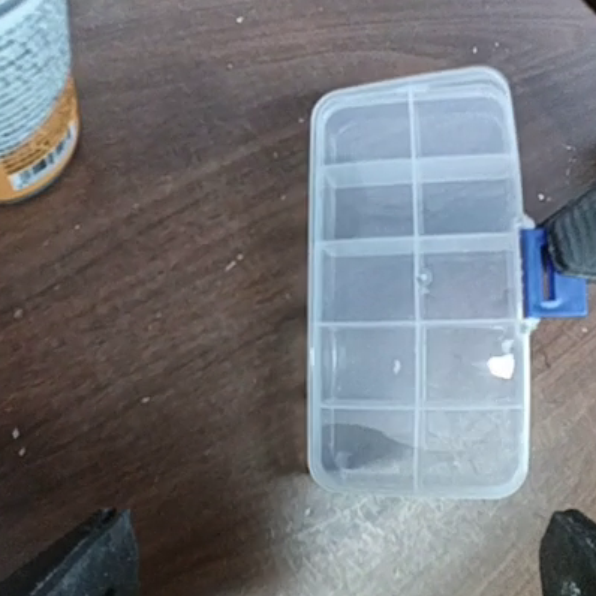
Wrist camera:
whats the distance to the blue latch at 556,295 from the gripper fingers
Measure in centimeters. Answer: That's about 8.6 centimeters.
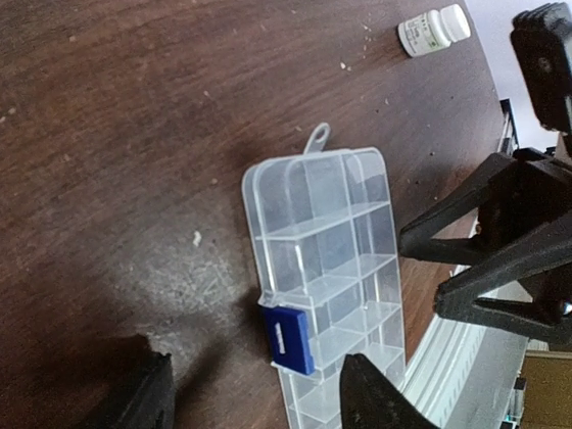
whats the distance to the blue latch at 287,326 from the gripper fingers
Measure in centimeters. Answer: That's about 2.2 centimeters.
